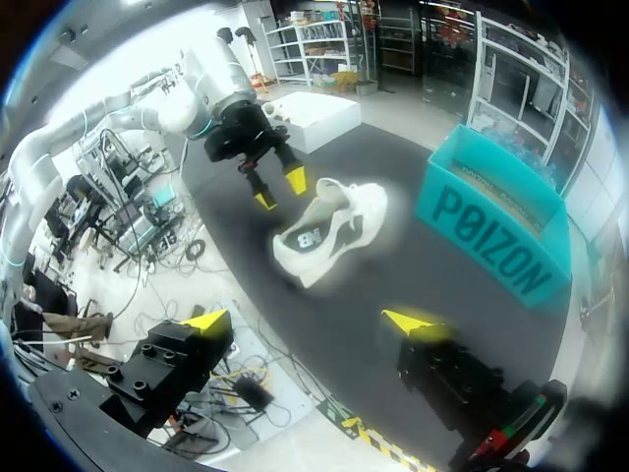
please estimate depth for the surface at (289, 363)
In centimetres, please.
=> It's about 90 centimetres away.
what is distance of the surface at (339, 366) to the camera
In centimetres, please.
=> I'd say 31 centimetres.
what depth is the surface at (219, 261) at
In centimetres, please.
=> Roughly 141 centimetres.
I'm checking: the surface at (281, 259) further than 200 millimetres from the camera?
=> yes
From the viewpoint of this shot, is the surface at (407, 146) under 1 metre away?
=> yes
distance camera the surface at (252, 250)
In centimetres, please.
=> 47 centimetres or so.
